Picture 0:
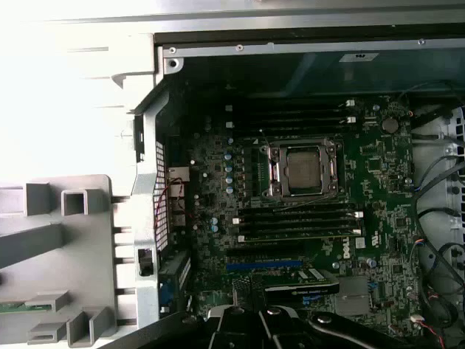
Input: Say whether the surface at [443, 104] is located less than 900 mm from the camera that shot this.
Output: Yes
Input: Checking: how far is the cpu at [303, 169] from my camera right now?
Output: About 358 mm
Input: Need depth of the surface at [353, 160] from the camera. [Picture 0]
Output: About 366 mm
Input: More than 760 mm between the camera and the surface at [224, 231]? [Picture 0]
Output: No
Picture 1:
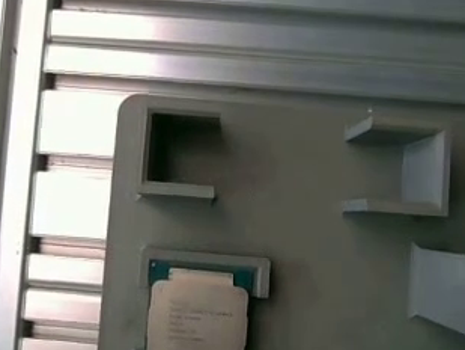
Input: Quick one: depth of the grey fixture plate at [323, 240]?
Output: About 283 mm
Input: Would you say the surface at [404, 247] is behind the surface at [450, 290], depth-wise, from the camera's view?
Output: Yes
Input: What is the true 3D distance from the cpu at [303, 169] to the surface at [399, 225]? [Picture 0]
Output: About 142 mm
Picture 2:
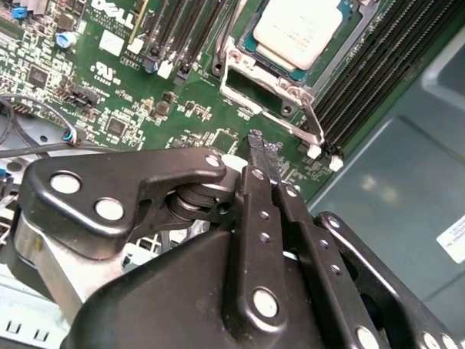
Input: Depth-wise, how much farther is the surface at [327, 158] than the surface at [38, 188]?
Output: About 153 mm
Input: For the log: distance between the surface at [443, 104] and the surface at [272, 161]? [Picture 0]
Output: About 239 mm
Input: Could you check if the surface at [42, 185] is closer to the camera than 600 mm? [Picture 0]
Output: Yes
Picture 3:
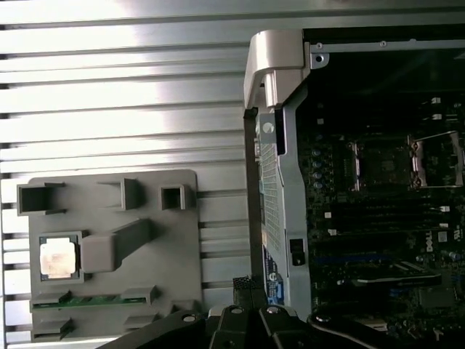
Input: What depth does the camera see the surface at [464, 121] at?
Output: About 370 mm
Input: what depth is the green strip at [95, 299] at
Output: About 355 mm
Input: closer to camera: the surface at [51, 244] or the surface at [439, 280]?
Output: The surface at [439, 280]
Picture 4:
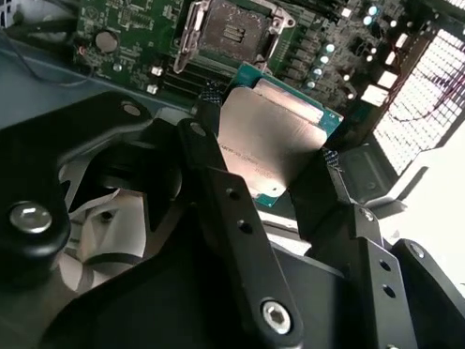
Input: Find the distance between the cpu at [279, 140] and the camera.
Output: About 143 mm
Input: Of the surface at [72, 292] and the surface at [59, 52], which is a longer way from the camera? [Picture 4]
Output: The surface at [59, 52]
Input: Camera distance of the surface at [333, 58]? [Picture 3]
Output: About 231 mm
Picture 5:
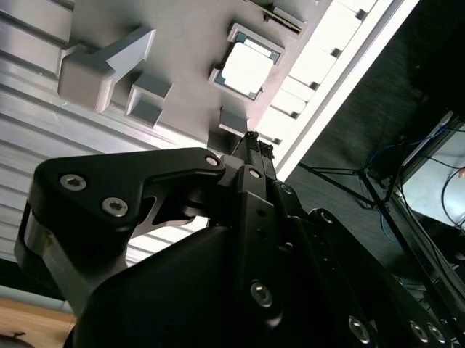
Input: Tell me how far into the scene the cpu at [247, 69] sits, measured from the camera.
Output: About 291 mm
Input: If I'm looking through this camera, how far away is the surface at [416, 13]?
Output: About 1023 mm
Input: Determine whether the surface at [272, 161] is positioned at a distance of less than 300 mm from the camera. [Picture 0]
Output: No
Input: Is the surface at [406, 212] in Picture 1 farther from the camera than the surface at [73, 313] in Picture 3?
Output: No
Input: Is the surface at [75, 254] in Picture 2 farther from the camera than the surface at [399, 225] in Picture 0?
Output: No
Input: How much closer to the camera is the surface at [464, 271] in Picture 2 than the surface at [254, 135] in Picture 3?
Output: 235 mm
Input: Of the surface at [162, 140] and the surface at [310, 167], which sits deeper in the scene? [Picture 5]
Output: The surface at [310, 167]
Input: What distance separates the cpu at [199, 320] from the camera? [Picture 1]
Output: About 261 mm
